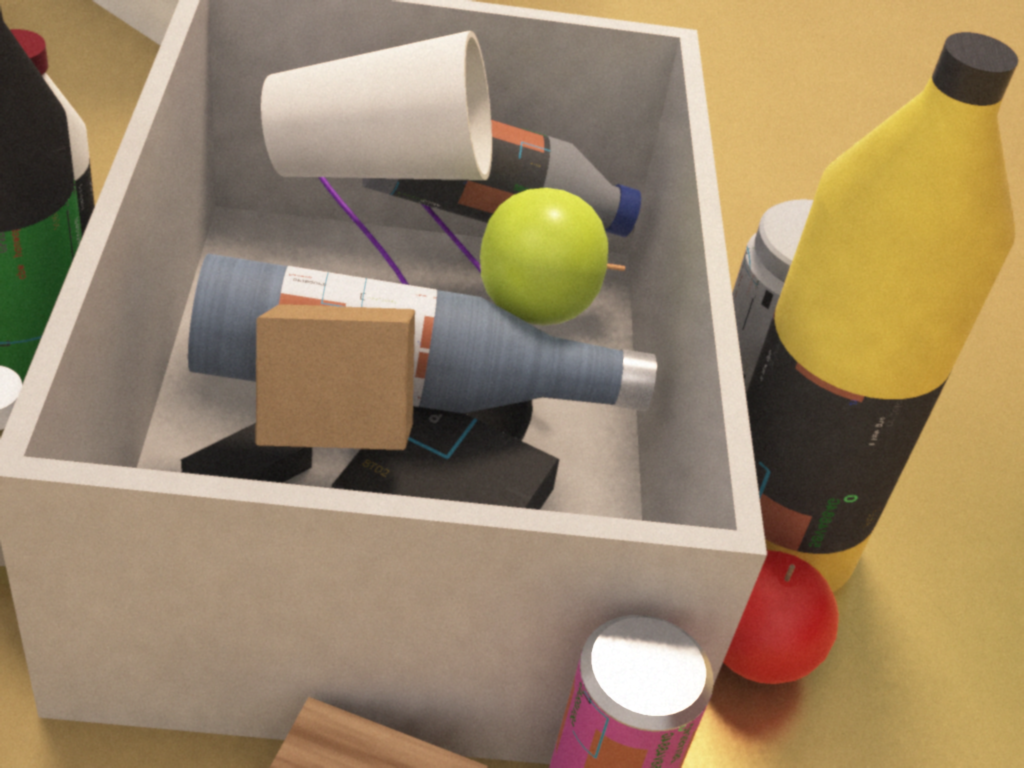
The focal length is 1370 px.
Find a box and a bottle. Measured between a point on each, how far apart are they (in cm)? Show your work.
Box: at (335, 376), depth ≈ 60.3 cm
Bottle: at (880, 307), depth ≈ 59.5 cm
Gap across the image ≈ 24.0 cm
Depth gap = 60.3 - 59.5 = 0.8 cm
Total distance = √(gap across the image² + depth gap²) = √(24.0² + 0.8²) = 24.0 cm
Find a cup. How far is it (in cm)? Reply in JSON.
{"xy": [384, 114], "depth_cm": 69.8}
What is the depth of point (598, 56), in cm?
82.2
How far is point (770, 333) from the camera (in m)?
0.665
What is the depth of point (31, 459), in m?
0.522
